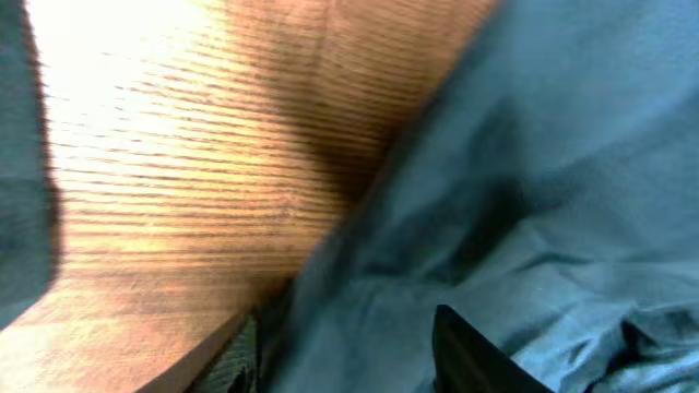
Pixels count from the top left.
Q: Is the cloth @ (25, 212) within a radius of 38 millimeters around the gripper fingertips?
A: nope
